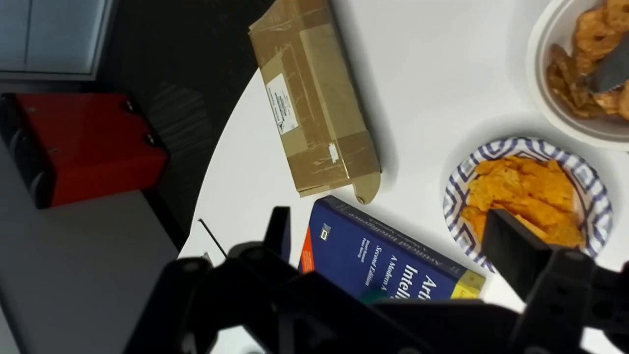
Question: Tell me the distance from the viewpoint to the blue book seen at 373,250. Use cm.
Answer: 47.8 cm

Question: Estimate how far from the lens the chip bowl seen at 528,196 is. Use cm.
Answer: 37.8 cm

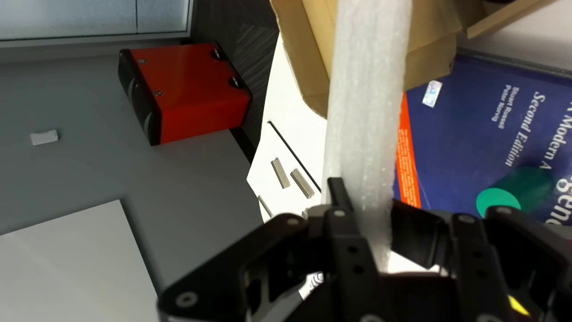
Question: Tell me the distance from the viewpoint to the blue book seen at 473,116. Use cm.
Answer: 29.2 cm

Question: Estimate how far from the lens pixel 360,197 is. Use cm.
Answer: 14.4 cm

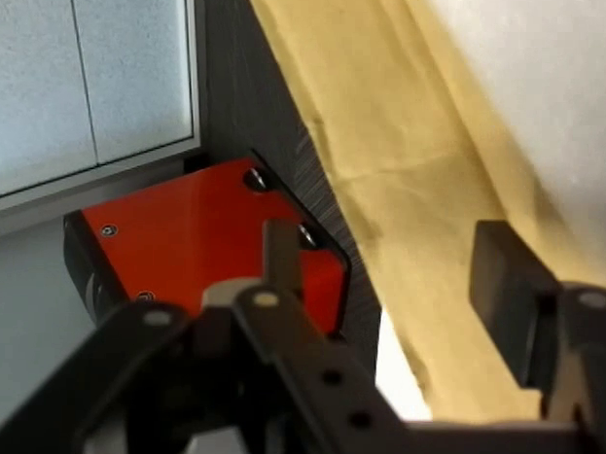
Question: Tell me the distance from the viewpoint to pixel 166,297. Use cm.
Answer: 191.2 cm

Question: Estimate how far from the lens pixel 0,142 is. Use cm.
Answer: 232.4 cm

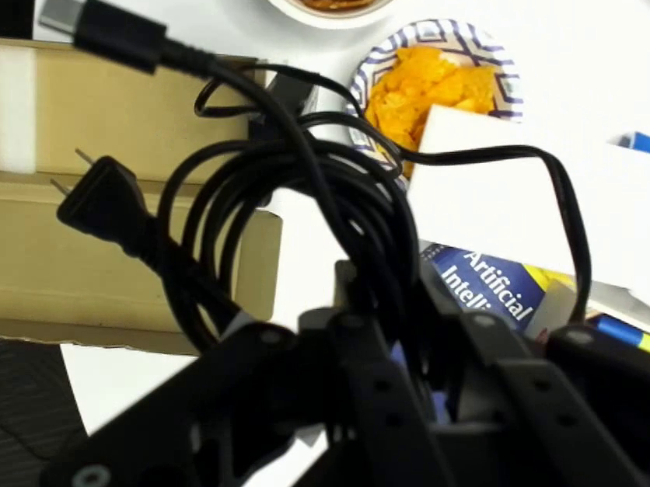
Question: Tell me the distance from the viewpoint to the patterned chip plate seen at 377,81. Use cm.
Answer: 50.6 cm

Question: Estimate how far from the lens pixel 499,420 is. Use cm.
Answer: 9.9 cm

